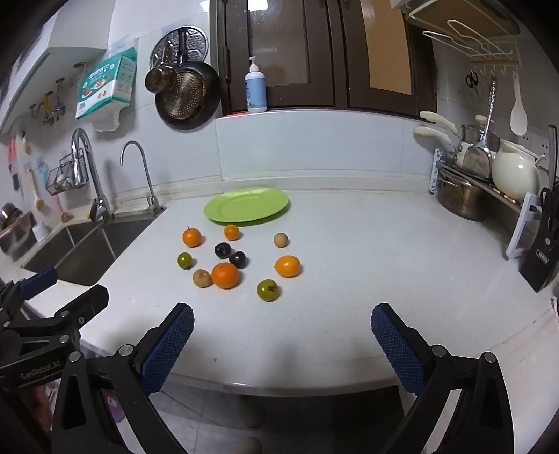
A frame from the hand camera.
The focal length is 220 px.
Prompt: How far is the empty green plate located at <246, 204> from where the picture was taken? No need to be exact. Say it as you would aloud.
Response: fifty-seven centimetres

Prompt: Taking the spot at pixel <366, 270> as the reference, how far behind it is the spot at pixel <391, 199> in depth? No need to be exact. Say it as you would aloud.
Response: twenty-five centimetres

Prompt: distance camera the spot at pixel <304, 122>
No need to be exact. Say it as you would aloud.
Response: fifty-five centimetres

Prompt: The spot at pixel <360, 112> or the spot at pixel <399, 243>: which one is farther away from the camera?
Response: the spot at pixel <360, 112>

